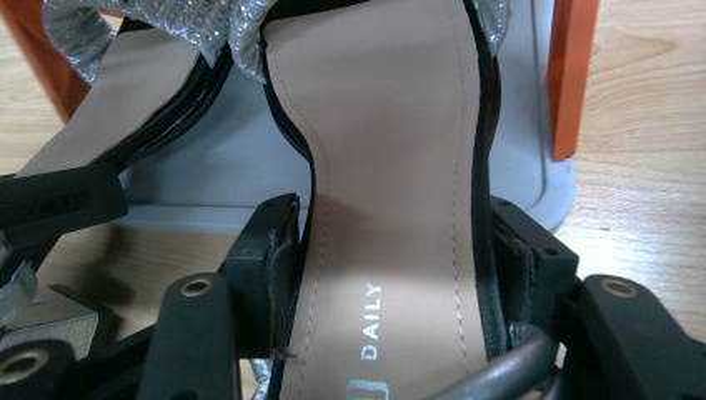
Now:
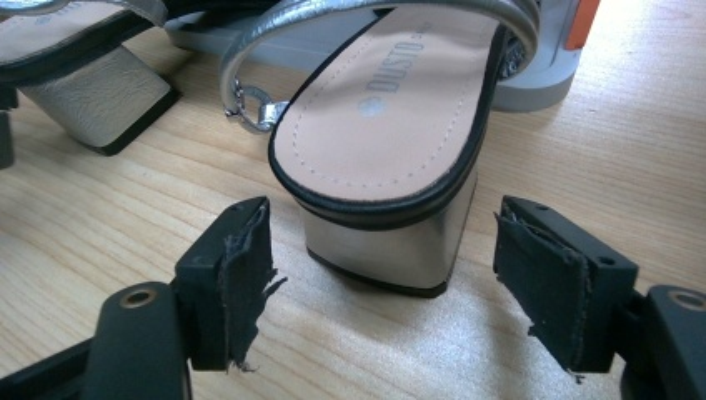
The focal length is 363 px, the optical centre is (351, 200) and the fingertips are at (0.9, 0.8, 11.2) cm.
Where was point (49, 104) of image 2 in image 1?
out of view
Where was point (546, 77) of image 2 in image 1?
[546, 216]
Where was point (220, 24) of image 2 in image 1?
[151, 198]
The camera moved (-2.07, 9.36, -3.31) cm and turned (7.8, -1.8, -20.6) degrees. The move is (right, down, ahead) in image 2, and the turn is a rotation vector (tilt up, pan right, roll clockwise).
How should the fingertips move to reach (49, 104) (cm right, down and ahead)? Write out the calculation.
Match in image 1: out of view, so can't triangulate
Depth by eye ≈ 15.7 cm
Right of the camera = (x - centre x) * depth / focal length = (49 - 351) * 15.7 / 363 = -13.1 cm
Down from the camera = (y - centre y) * depth / focal length = (104 - 200) * 15.7 / 363 = -4.2 cm
Offset = (right, down, depth) - fingertips = (-13.1, -4.2, 15.7) - (0.9, 0.8, 11.2) = (-14.0, -5.0, 4.5) cm
Is that point where the fingertips would close? no
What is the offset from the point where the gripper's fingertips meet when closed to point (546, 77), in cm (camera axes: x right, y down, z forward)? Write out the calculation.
Match in image 1: (546, 216)
Lens distortion: small
Without the rotation = (546, 216) rotated by (-7.8, 1.8, 20.6) degrees = (539, 339)
Disparity in y = 339 - 77 = 262 px
Pixels from centre = 339 - 200 = 139 px
Depth = (focal length * move down - pixels from centre * move ahead) / disparity = (363 * 9.36 - 139 * (-3.31)) / 262 = (3397.68 - (-460.09)) / 262 = 3857.77 / 262 = 14.7 cm
Right of the camera = (x - centre x) * depth / focal length = (546 - 351) * 14.7 / 363 = 7.9 cm
Down from the camera = (y - centre y) * depth / focal length = (77 - 200) * 14.7 / 363 = -5.0 cm
Offset = (right, down, depth) - fingertips = (7.9, -5.0, 14.7) - (0.9, 0.8, 11.2) = (7.0, -5.8, 3.5) cm
Is that point where the fingertips would close? no
